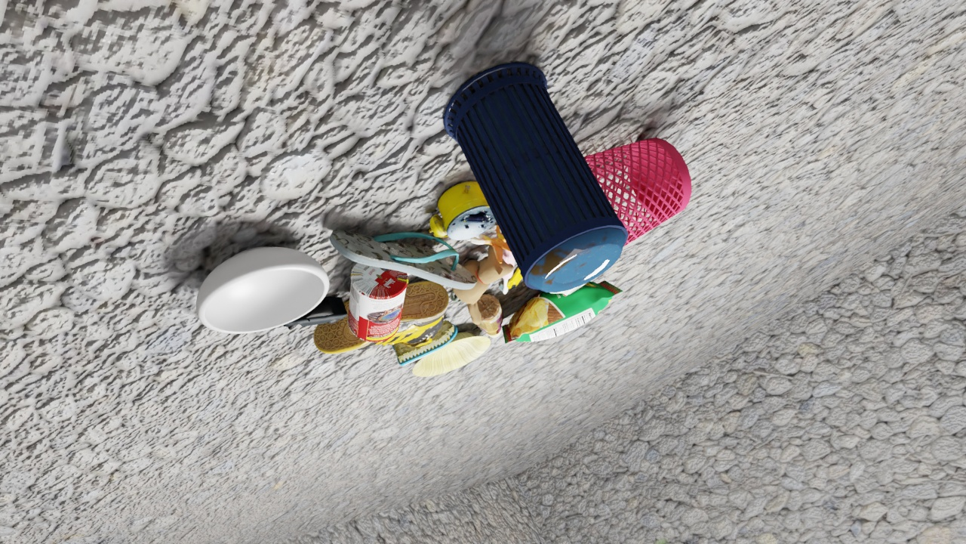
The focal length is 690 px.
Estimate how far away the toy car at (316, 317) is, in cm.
111.1
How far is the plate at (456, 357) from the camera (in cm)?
154.1
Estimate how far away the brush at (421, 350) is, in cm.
141.5
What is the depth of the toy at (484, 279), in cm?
120.0
